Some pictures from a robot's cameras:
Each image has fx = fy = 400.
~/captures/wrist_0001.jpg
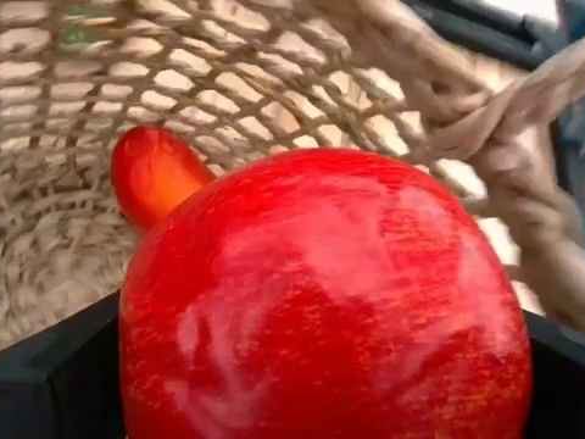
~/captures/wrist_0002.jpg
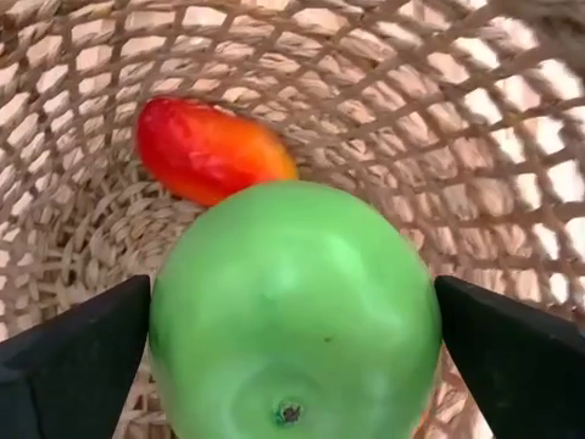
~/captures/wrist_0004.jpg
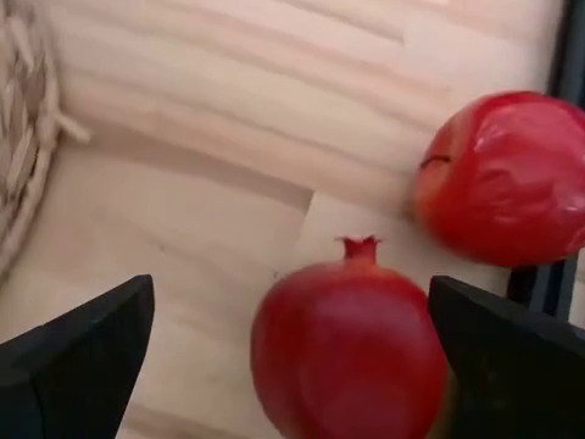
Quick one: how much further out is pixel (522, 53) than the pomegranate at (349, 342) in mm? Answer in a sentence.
Behind the pomegranate at (349, 342), at a greater camera distance, sits pixel (522, 53), by 123 millimetres.
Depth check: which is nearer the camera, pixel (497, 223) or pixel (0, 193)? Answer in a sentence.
Of pixel (497, 223) and pixel (0, 193), the one in front from the camera's view is pixel (497, 223).
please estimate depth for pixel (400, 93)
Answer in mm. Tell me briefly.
The camera sees pixel (400, 93) at a depth of 246 millimetres.
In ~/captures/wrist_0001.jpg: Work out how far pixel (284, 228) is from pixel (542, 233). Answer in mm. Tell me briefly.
The distance from pixel (284, 228) to pixel (542, 233) is 192 millimetres.
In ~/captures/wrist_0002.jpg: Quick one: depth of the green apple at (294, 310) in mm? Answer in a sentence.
The green apple at (294, 310) is at a depth of 82 millimetres.
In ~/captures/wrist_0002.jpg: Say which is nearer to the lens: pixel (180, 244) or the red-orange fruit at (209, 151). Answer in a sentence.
Of the two, pixel (180, 244) and the red-orange fruit at (209, 151), the one nearest the camera is pixel (180, 244).
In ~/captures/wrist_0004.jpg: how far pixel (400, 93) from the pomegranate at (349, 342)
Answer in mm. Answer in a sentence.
The real-world distance between pixel (400, 93) and the pomegranate at (349, 342) is approximately 166 millimetres.
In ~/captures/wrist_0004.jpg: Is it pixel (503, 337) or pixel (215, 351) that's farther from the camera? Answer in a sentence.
In terms of distance to the camera, between pixel (503, 337) and pixel (215, 351) the larger belongs to pixel (215, 351).
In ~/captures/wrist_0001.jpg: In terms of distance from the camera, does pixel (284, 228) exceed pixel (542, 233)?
nope
